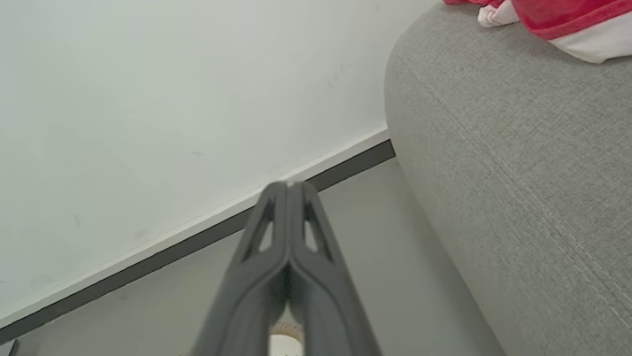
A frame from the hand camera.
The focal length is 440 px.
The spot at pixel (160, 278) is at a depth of 90.1 cm.
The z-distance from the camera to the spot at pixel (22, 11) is 59.5 cm.
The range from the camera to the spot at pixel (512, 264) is 26.4 cm.
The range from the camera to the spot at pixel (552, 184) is 24.6 cm.
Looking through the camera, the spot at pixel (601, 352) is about 20.5 cm away.
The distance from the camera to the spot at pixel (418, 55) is 41.1 cm.
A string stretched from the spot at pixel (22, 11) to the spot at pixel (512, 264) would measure 70.3 cm.
